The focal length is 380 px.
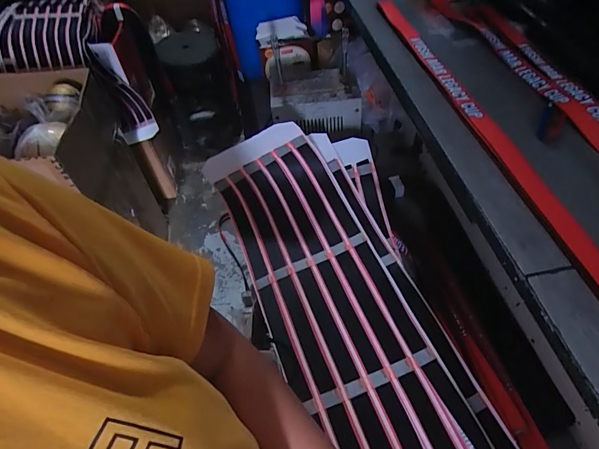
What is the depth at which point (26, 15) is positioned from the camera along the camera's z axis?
4.908ft

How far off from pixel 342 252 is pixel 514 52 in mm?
381

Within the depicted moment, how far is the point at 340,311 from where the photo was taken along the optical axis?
1.919 feet

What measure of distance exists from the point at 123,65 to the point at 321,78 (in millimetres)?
1149

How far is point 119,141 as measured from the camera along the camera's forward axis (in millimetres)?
1439

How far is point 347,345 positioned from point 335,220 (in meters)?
0.221

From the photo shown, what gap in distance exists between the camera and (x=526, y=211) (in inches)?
12.47

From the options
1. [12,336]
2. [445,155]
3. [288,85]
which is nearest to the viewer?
[12,336]

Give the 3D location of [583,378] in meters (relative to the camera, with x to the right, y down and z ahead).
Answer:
(0.186, 0.100, 0.238)

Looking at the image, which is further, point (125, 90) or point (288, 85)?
point (125, 90)

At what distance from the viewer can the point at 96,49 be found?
1.449 metres

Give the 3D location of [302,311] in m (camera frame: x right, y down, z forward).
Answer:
(0.006, 0.141, 0.616)

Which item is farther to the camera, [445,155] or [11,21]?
[11,21]

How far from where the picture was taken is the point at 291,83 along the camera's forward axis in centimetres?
76.6

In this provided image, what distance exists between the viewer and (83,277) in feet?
0.691

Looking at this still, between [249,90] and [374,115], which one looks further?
[249,90]

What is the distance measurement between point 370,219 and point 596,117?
350mm

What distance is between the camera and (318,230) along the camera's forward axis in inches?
26.44

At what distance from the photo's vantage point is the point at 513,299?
52.0 centimetres

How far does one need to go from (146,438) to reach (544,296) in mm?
277

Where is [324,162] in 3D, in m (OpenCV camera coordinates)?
(0.048, -0.113, 0.687)

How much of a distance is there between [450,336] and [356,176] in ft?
1.091

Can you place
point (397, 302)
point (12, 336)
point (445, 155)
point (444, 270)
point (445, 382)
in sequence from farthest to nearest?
point (444, 270) → point (397, 302) → point (445, 382) → point (445, 155) → point (12, 336)
